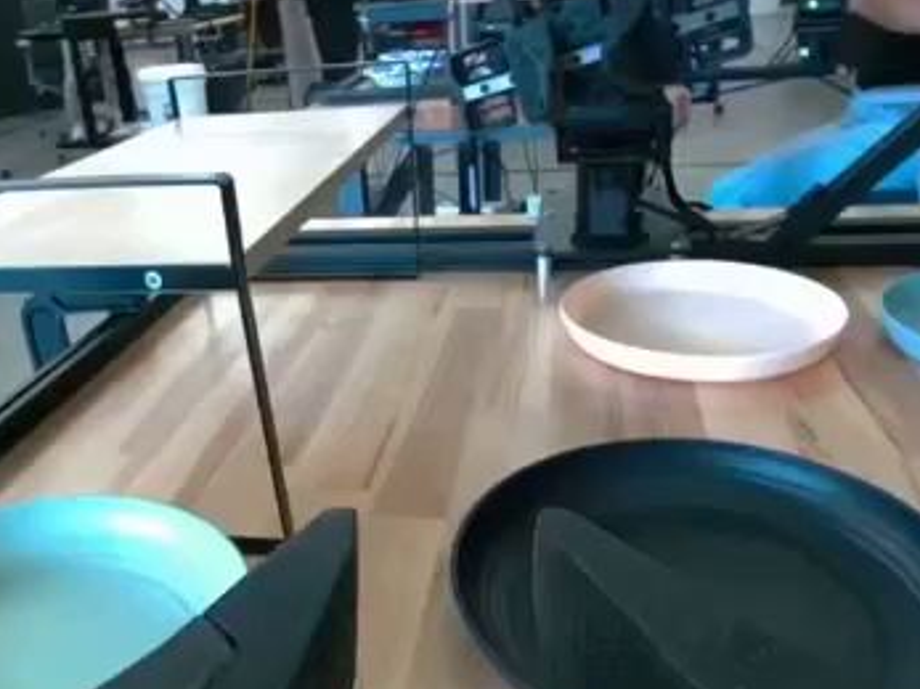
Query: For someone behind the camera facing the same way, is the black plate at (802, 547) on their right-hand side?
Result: Yes
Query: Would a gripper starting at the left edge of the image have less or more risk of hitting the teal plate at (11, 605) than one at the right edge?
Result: More
